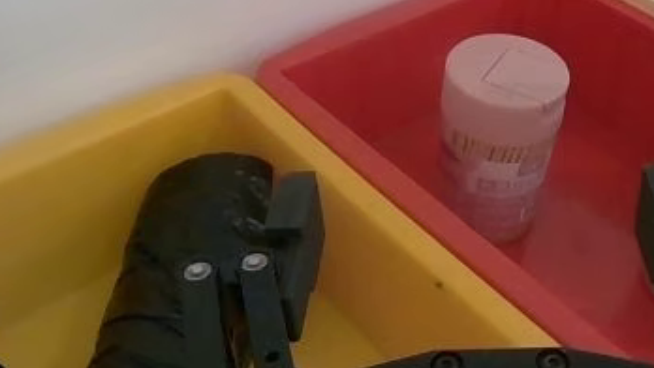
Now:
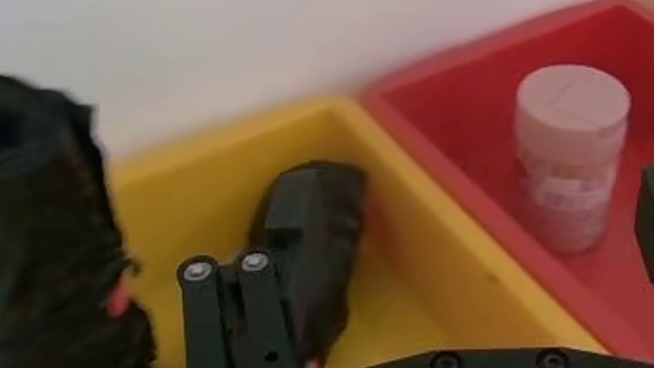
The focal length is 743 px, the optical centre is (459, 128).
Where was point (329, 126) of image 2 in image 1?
[225, 111]
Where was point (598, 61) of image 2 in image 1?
[519, 29]
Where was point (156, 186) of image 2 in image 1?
[7, 194]
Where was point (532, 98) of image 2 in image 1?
[463, 73]
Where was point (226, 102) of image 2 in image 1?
[94, 86]
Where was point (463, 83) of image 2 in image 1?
[375, 57]
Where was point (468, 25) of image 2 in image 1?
out of view
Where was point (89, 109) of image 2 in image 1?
out of view
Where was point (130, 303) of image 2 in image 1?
out of view
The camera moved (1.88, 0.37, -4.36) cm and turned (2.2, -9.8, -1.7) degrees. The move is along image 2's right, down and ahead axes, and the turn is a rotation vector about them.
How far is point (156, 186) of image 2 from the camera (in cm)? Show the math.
Match in image 1: (7, 194)
Lens distortion: small
Without the rotation = (7, 194) rotated by (-2.2, 9.8, 1.7) degrees = (163, 206)
Shift in y = 206 − 186 = 20 px
Pixels from centre = 206 − 128 = 78 px
Depth = (focal length × move down − pixels from centre × move ahead) / shift = (743 × 0.37 − 78 × (-4.36)) / 20 = (274.91 − (-340.08)) / 20 = 614.99 / 20 = 30.7 cm
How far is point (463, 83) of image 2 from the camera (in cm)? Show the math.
Match in image 1: (375, 57)
Lens distortion: small
Without the rotation = (375, 57) rotated by (-2.2, 9.8, 1.7) degrees = (504, 85)
Shift in x = 504 − 463 = 41 px
Pixels from centre = 504 − 459 = 45 px
Depth = (focal length × move right − pixels from centre × move ahead) / shift = (743 × 1.88 − 45 × (-4.36)) / 41 = (1396.84 − (-196.2)) / 41 = 1593.04 / 41 = 38.9 cm
